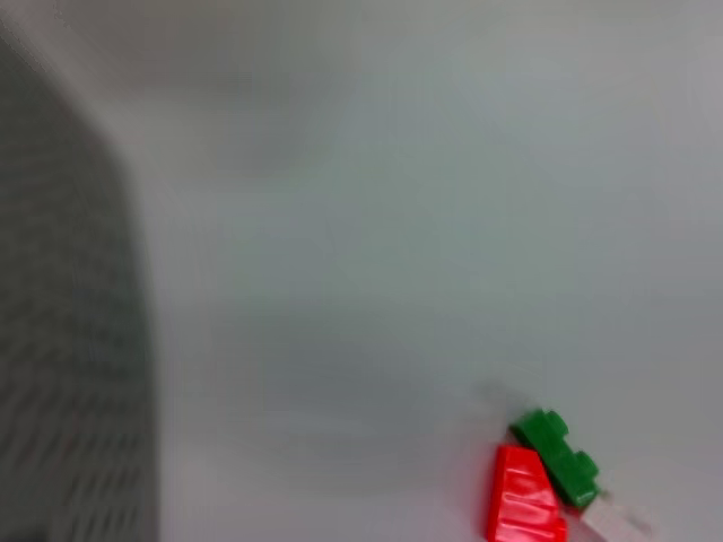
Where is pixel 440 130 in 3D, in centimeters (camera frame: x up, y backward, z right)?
(5.4, -25.7, 3.2)

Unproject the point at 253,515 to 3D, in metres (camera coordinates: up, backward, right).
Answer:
(-0.081, -0.232, -0.034)

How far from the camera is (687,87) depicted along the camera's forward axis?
0.844 ft

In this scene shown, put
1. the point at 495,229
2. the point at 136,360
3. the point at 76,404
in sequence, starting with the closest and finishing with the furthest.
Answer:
the point at 76,404, the point at 136,360, the point at 495,229

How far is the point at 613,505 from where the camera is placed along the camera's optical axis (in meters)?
0.219

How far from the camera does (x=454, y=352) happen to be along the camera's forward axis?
241 millimetres

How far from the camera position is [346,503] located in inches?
9.14

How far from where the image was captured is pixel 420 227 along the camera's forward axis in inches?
9.84

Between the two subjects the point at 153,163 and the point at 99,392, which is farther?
the point at 153,163

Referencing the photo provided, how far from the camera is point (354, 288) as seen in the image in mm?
246

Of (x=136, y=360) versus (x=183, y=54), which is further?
(x=183, y=54)

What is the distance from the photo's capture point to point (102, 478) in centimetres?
17.7

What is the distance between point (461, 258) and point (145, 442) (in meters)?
0.123

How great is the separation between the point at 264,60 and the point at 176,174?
5.5cm

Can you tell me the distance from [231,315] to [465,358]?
0.085 meters

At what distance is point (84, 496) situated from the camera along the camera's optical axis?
0.541 feet

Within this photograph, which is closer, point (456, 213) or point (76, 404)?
point (76, 404)

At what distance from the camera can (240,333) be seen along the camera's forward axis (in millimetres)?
245

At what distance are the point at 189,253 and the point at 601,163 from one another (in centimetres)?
15.4

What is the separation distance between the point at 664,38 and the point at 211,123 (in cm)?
17.3

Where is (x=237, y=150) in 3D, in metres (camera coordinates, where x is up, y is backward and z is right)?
(0.047, -0.259, -0.044)

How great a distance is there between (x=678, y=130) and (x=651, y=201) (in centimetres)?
3.0

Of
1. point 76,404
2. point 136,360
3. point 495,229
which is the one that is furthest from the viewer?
point 495,229
